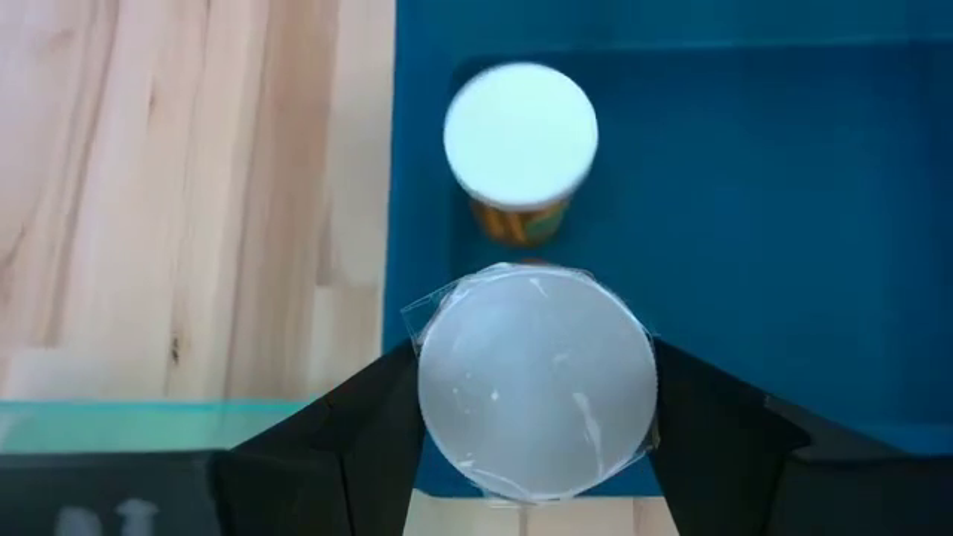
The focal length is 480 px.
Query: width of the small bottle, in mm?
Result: 45 millimetres
